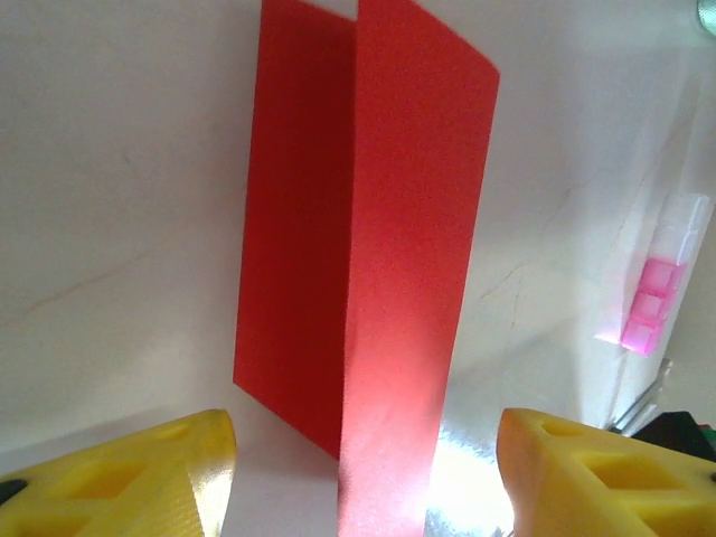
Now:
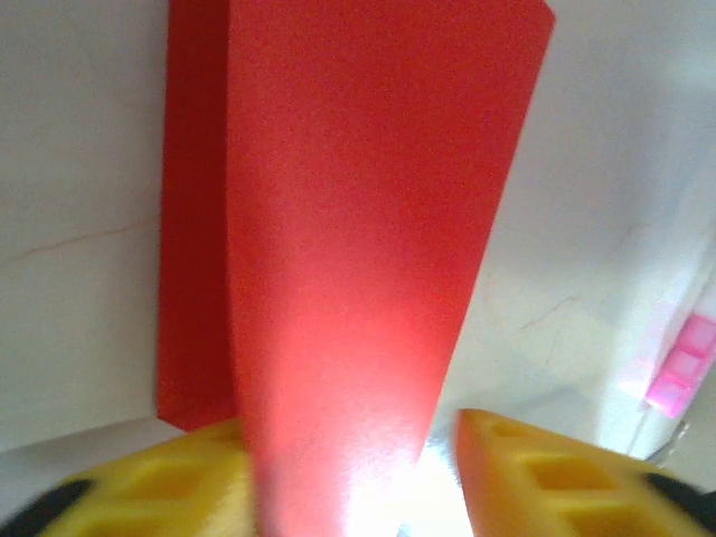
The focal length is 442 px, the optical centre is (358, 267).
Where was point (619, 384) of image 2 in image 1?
[590, 333]
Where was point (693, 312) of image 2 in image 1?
[649, 256]
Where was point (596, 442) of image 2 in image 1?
[581, 389]
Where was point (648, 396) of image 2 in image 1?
[622, 340]
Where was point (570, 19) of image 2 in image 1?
[465, 27]
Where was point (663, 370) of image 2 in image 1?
[632, 315]
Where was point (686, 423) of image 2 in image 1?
[669, 360]
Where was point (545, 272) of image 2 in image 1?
[492, 244]
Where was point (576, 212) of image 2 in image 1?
[510, 186]
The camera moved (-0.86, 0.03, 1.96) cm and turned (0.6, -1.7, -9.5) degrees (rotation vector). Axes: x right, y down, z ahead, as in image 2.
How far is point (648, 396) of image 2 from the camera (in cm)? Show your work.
Match in image 1: (622, 340)
Lens distortion: small
Without the rotation = (622, 340) rotated by (-0.6, 1.7, 9.5) degrees = (624, 391)
Disparity in x = 624 − 648 = -24 px
Pixels from centre = 624 − 358 = 266 px
Depth = (focal length × move right − pixels from centre × move ahead) / disparity = (442 × (-0.86) − 266 × 1.96) / (-24) = (-380.12 − 521.36) / (-24) = -901.48 / (-24) = 37.6 cm
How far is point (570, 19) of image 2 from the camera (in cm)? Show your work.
Match in image 1: (465, 27)
Lens distortion: small
Without the rotation = (465, 27) rotated by (-0.6, 1.7, 9.5) degrees = (516, 53)
Disparity in x = 516 − 570 = -54 px
Pixels from centre = 516 − 358 = 158 px
Depth = (focal length × move right − pixels from centre × move ahead) / disparity = (442 × (-0.86) − 158 × 1.96) / (-54) = (-380.12 − 309.68) / (-54) = -689.8 / (-54) = 12.8 cm
